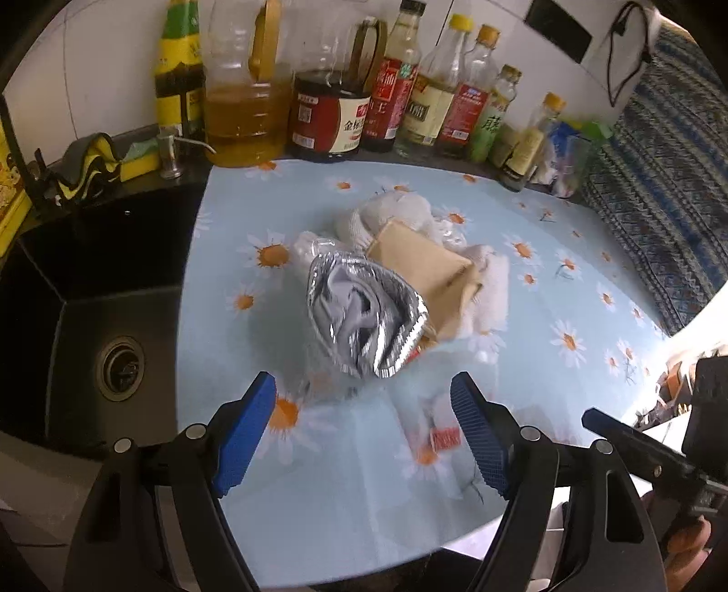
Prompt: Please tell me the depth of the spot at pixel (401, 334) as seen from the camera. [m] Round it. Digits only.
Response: 0.13

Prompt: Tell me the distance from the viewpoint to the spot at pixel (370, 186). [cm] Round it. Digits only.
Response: 32

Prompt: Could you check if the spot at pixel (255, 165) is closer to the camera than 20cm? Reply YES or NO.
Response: NO

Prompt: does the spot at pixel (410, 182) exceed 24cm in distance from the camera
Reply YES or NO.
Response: YES

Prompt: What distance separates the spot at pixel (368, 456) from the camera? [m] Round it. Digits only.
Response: 0.17

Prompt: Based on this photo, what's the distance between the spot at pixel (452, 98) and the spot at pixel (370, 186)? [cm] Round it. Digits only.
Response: 20

